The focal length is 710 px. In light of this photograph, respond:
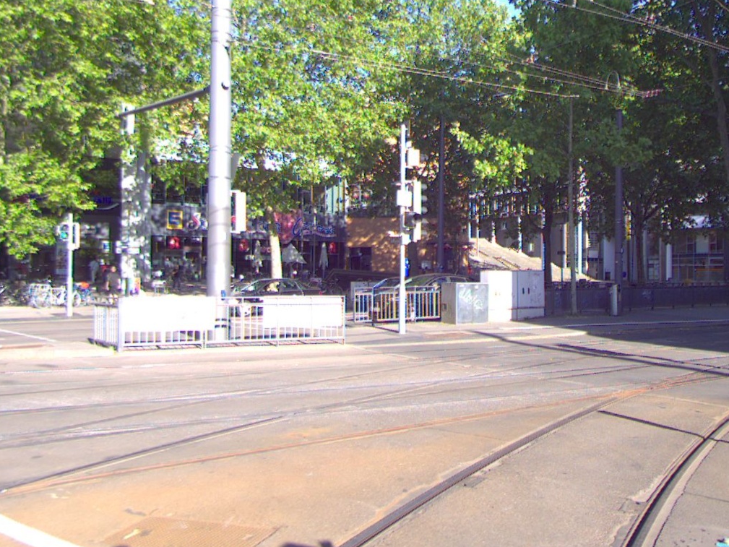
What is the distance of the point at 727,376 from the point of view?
9273 millimetres

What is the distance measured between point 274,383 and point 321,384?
0.63 metres

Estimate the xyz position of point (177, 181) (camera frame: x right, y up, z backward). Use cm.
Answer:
(-888, 423, -3534)

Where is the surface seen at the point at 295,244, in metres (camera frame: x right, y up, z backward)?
(-5.92, 2.43, -63.42)

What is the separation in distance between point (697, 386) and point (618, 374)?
1.23 m

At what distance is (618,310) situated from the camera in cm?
2166

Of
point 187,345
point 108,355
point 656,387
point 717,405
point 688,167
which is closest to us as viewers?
point 717,405

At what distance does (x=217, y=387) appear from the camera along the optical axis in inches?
353

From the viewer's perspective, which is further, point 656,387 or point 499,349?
point 499,349

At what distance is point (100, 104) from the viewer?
28013 mm

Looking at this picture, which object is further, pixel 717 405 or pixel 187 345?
pixel 187 345

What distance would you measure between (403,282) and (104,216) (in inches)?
1545

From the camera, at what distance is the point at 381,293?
1906 centimetres

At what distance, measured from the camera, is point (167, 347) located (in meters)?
13.2

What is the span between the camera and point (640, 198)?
48872 mm

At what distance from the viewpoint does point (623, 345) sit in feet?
43.6

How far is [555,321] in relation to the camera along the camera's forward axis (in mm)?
17762

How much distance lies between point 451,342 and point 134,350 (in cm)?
577

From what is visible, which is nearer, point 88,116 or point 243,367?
point 243,367

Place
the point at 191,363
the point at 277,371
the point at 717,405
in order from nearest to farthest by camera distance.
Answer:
1. the point at 717,405
2. the point at 277,371
3. the point at 191,363

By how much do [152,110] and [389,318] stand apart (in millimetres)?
17698

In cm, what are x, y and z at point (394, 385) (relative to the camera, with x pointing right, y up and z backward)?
(40, -135, -892)

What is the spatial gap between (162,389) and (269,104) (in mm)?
21815
